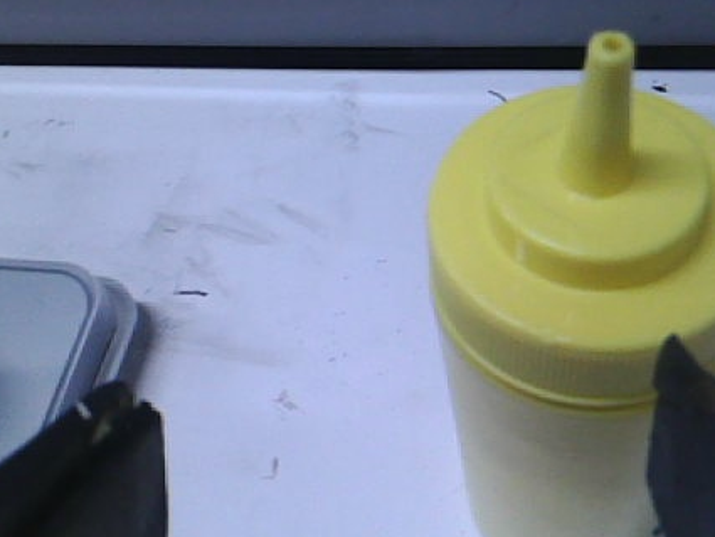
- The distance from the gripper fingertips to the yellow seasoning bottle at 599,223 is what?
- about 4.8 cm
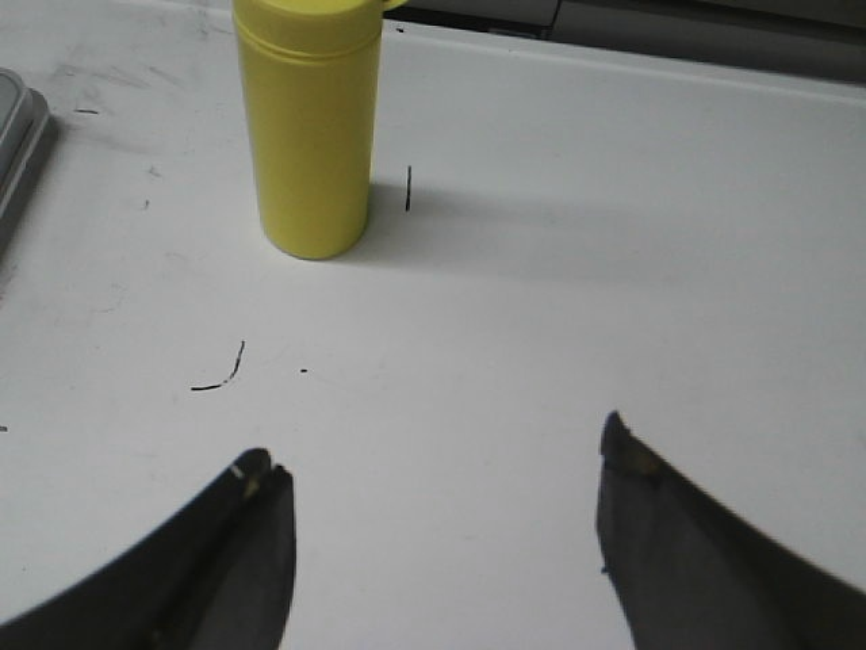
- The distance from the gripper fingertips to the yellow seasoning bottle at 307,53 is what?
- about 21.1 cm
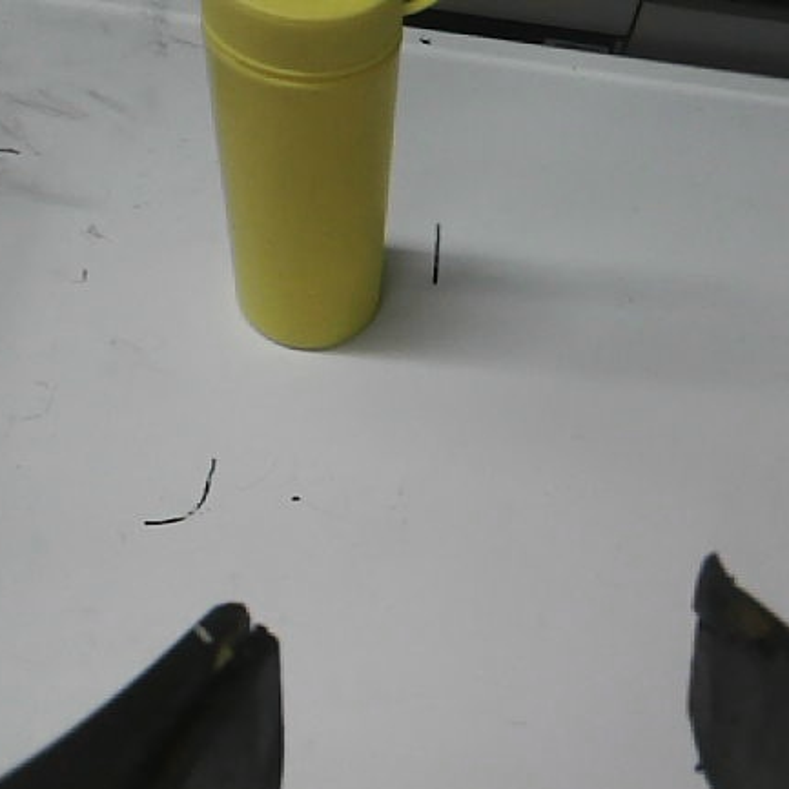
- The distance from the gripper fingertips to the yellow seasoning bottle at 305,71 is what?
- about 21.2 cm
